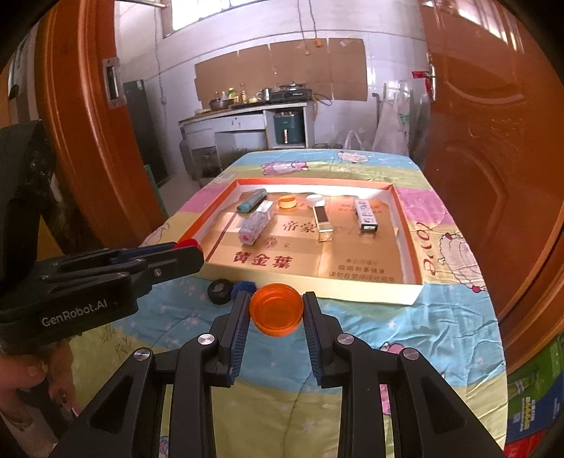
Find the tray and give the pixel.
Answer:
(317,291)

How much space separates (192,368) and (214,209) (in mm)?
319

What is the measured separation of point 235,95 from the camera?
1.85 metres

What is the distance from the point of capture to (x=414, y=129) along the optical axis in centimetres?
119.0

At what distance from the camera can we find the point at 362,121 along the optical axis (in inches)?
67.97

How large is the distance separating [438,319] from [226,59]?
2553mm

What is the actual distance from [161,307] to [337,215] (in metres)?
0.28

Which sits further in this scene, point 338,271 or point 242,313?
point 338,271

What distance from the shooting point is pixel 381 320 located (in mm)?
184

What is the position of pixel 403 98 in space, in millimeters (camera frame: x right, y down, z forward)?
(799, -912, 993)

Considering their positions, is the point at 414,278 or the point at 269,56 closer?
the point at 414,278

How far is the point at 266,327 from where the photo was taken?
4.24 inches

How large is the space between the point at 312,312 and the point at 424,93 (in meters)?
1.99

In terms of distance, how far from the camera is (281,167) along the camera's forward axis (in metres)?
0.54

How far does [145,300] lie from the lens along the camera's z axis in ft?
0.78

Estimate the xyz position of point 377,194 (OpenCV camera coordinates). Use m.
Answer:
(0.175, -0.083, 0.349)

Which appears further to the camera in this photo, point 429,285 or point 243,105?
point 243,105

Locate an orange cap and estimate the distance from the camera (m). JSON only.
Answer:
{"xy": [276, 308], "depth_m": 0.115}

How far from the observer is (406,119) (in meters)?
1.07
